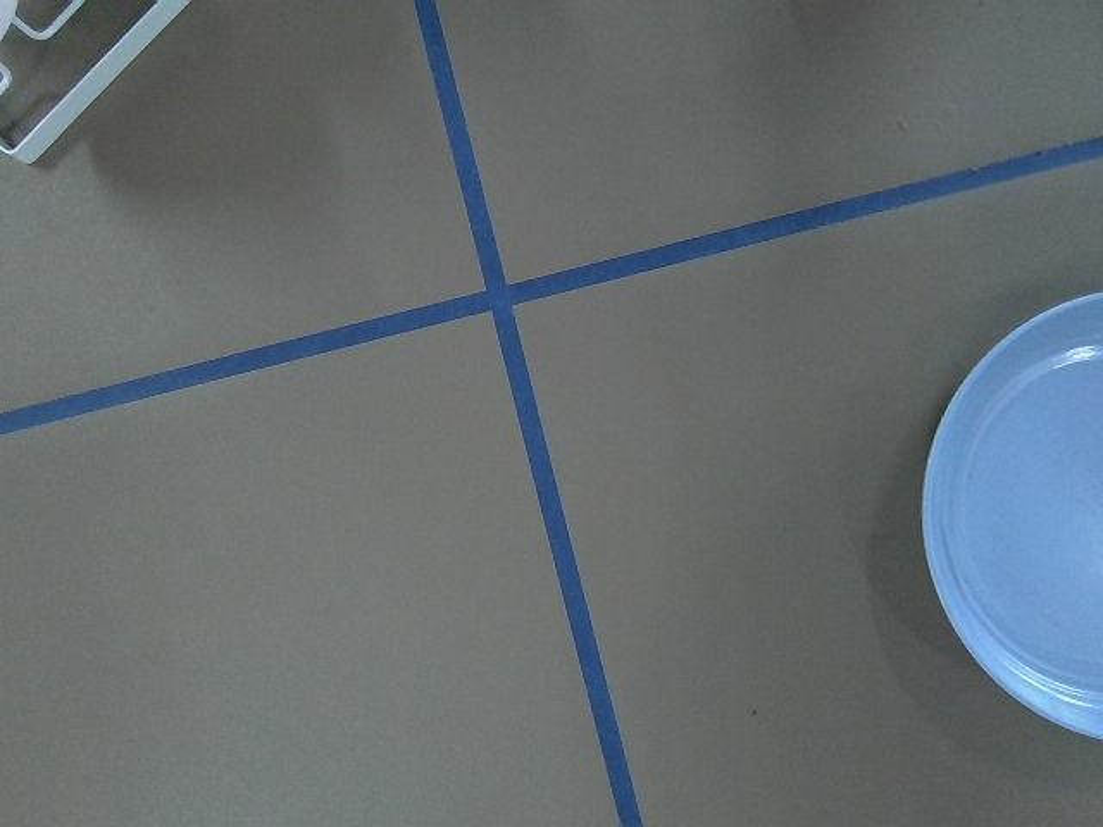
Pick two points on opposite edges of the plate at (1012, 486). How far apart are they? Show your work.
Real span ≈ 15.9 cm
Opposite edges: (1012, 333), (1012, 695)
Apparent span = 695 - 333 = 362 px
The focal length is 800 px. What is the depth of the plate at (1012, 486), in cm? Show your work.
Depth = focal length * real span / apparent span = 800 * 15.9 / 362 = 35.1 cm
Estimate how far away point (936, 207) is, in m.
0.38
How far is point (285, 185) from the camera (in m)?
0.38
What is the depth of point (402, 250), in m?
0.38
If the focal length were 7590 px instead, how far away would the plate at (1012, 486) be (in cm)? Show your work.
Depth = focal length * real span / apparent span = 7590 * 15.9 / 362 = 333.4 cm
